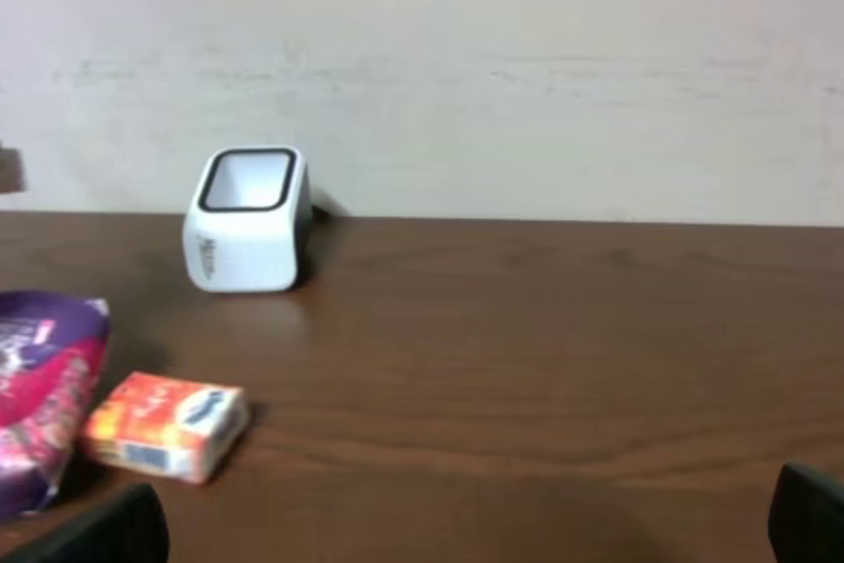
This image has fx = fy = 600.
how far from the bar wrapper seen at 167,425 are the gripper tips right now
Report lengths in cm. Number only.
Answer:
26.5
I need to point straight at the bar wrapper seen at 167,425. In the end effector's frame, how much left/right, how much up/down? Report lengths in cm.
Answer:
left by 15.1 / down by 11.2
